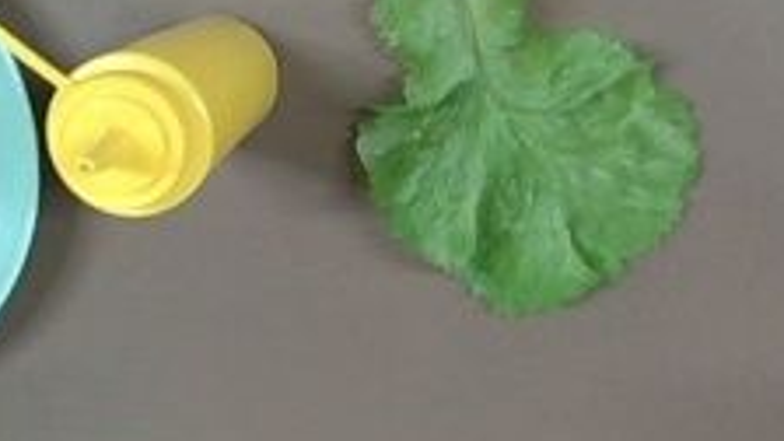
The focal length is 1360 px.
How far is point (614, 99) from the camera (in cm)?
51.0
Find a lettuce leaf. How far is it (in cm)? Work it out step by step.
Pixel: (530, 162)
Edges: (381, 209), (575, 32)
Apparent size = sqrt((575 - 381)^2 + (209 - 32)^2) = 263 px
True size: about 9.8 cm
Distance = focal length * true size / apparent size = 1360 * 9.8 / 263 = 50.7 cm
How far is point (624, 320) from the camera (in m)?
0.540
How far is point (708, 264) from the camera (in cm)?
53.4
